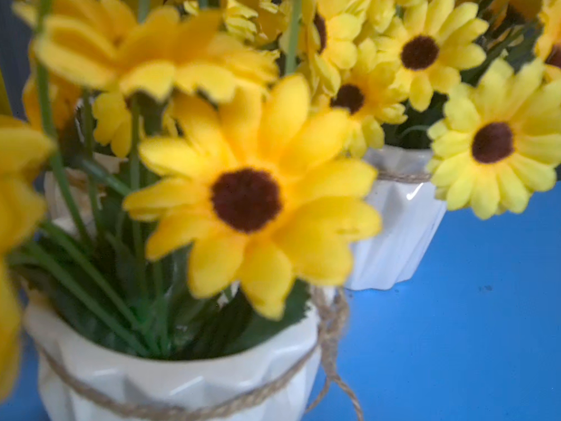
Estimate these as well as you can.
In three-dimensional space, how far apart are the spot at pixel (555, 72) and the spot at pixel (386, 55)?
A. 0.199 meters B. 0.048 meters C. 0.024 meters D. 0.098 meters
B
What distance is the spot at pixel (345, 387) from the camera at?
A. 0.337 meters B. 0.163 meters C. 0.697 meters
B
Say which is nearer to the lens: the spot at pixel (239, 387) or the spot at pixel (555, 72).
A. the spot at pixel (555, 72) B. the spot at pixel (239, 387)
B
Compute the depth of the spot at pixel (468, 119) in camera coordinates.
A. 0.254 meters B. 0.174 meters C. 0.081 meters D. 0.119 meters
D
nearer the camera? the spot at pixel (386, 55) or the spot at pixel (291, 395)
A. the spot at pixel (386, 55) B. the spot at pixel (291, 395)
B
